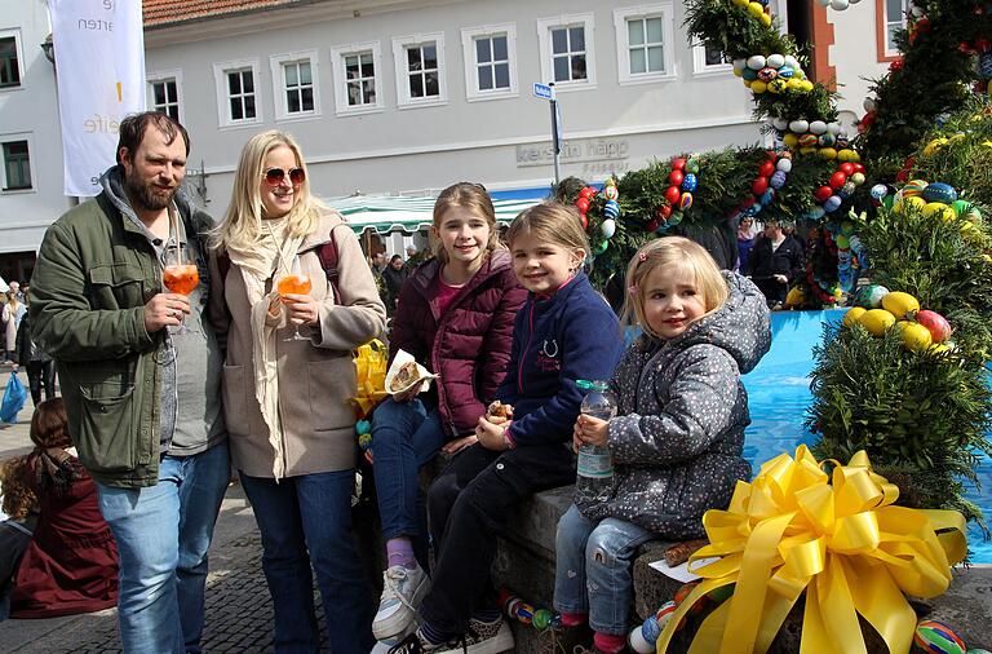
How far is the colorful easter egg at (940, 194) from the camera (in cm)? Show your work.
Edges: (923, 190), (957, 195)
True size ≈ 12.1 cm
Size in pixels = √((957 − 923)² + (195 − 190)²) = 34 px
Focal length ≈ 880 px
Distance from the camera = focal length × true size / size in pixels = 880 × 12.1 / 34 = 313.2 cm
